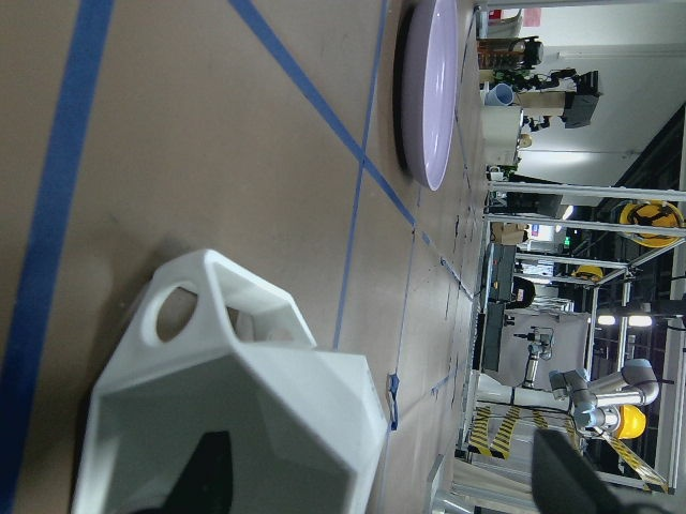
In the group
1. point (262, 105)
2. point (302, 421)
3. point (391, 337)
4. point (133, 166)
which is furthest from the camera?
point (391, 337)

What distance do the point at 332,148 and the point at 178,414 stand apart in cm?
20.0

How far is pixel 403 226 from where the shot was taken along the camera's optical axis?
1.708 feet

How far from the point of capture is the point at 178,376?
13.0cm

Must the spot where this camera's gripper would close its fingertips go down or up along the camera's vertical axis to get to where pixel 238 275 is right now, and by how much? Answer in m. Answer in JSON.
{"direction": "up", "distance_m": 0.052}

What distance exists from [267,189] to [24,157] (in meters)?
0.118

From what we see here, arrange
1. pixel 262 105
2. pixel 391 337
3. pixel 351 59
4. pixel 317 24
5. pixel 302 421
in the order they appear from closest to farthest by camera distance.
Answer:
pixel 302 421 < pixel 262 105 < pixel 317 24 < pixel 351 59 < pixel 391 337

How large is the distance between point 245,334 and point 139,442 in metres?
0.082

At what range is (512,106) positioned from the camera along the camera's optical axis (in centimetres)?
158.7

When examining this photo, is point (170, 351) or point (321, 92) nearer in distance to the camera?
point (170, 351)

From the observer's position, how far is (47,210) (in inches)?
4.65

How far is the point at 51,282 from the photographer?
12.1 cm

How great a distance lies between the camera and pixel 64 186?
0.400 ft

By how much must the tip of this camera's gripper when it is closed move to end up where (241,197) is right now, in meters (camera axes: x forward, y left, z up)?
(0.042, 0.055, 0.082)

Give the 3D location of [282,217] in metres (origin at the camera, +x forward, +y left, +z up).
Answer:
(0.241, 0.032, 0.019)

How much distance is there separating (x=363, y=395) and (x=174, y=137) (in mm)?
106

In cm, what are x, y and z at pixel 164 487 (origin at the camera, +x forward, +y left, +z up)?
(13.9, 5.1, -6.5)

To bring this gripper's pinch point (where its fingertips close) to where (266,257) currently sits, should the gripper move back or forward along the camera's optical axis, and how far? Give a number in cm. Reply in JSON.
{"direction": "forward", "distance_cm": 6.9}

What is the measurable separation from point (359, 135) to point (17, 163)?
25.6 cm

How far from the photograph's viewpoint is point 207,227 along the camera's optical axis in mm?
182

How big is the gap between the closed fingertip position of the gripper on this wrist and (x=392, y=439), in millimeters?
465

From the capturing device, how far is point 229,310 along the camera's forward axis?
20.1cm

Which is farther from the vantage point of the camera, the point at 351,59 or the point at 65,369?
the point at 351,59

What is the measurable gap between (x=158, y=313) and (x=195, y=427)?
3.7 cm

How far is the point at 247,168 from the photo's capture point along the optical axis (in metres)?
0.205

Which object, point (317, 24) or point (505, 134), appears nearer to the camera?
point (317, 24)

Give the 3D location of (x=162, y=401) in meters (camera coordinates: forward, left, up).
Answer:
(0.134, 0.050, -0.039)
